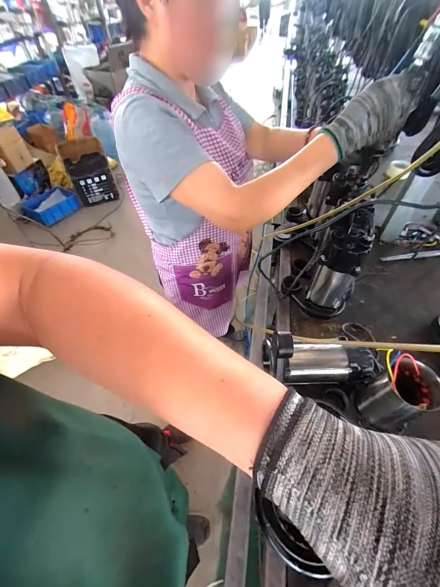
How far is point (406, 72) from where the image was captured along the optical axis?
1.367 feet

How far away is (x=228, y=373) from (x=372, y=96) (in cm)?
49.0

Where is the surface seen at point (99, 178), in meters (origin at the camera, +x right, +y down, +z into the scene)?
(-1.065, -1.012, 2.265)

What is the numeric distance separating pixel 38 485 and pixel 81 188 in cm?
261.4

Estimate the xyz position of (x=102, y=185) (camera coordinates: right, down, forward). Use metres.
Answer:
(-1.054, -0.968, 2.305)

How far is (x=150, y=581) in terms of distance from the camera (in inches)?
8.96

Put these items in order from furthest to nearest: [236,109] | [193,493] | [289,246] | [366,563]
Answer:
[193,493]
[289,246]
[236,109]
[366,563]

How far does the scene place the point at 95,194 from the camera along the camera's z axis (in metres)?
2.331

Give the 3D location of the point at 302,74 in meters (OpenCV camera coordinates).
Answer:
(0.562, -1.485, 1.748)

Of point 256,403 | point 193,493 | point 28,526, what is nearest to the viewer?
point 256,403

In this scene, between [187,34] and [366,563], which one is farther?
[187,34]

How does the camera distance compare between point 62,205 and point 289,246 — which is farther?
point 62,205

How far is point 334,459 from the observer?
0.393 feet

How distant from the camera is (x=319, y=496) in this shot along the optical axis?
11.3 centimetres

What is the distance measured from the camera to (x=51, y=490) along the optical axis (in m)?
0.198

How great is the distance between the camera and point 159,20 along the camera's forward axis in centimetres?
46.1

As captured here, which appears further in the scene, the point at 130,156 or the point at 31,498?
the point at 130,156

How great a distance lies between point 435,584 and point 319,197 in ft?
3.005

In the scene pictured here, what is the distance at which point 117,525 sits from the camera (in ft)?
0.748

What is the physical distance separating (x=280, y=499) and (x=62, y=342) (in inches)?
7.12

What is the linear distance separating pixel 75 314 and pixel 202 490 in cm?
123.4

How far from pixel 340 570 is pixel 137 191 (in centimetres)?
67.4

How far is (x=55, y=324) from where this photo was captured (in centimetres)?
19.8
